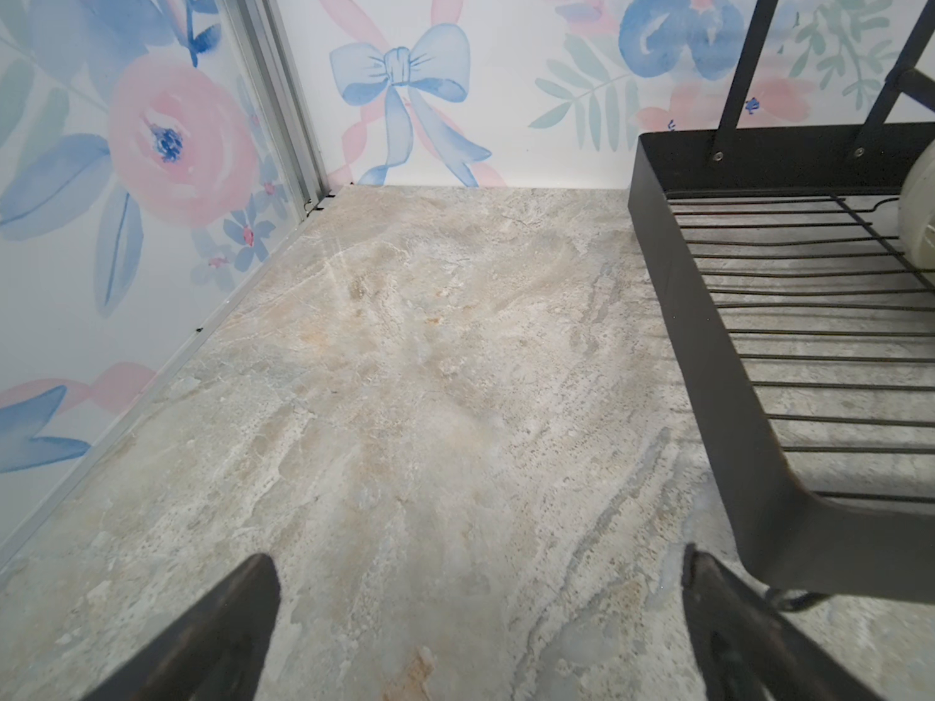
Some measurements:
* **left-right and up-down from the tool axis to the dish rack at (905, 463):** right by 7 in, then down by 2 in
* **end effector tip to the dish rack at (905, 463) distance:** 8 in
